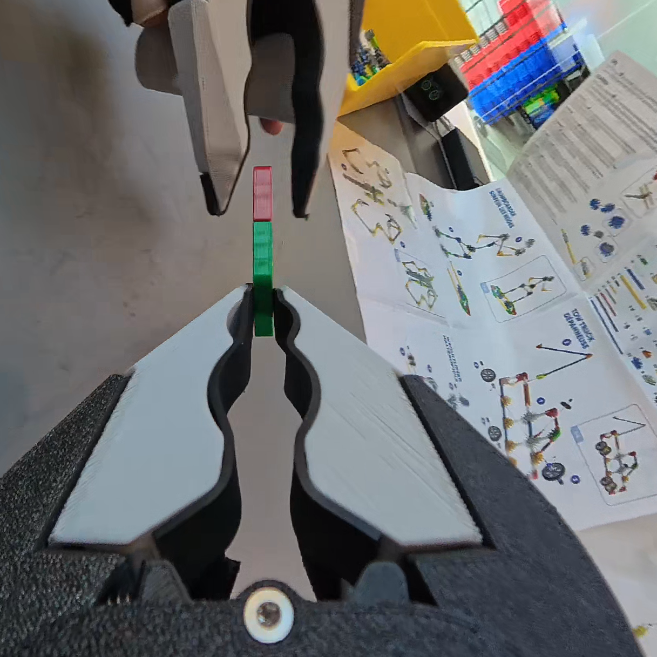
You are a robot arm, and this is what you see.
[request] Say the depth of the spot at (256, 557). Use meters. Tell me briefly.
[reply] The spot at (256, 557) sits 0.185 meters from the camera.
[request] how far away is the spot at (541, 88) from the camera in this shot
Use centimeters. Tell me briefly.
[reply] The spot at (541, 88) is at a depth of 467.1 centimeters.
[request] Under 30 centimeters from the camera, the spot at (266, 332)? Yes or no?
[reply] Yes
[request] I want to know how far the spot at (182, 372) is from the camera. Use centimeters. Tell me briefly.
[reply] Measured from the camera, the spot at (182, 372) is 9.3 centimeters away.
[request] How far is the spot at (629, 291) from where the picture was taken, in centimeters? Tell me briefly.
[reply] The spot at (629, 291) has a depth from the camera of 39.7 centimeters.
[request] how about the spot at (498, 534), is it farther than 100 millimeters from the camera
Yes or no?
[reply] No
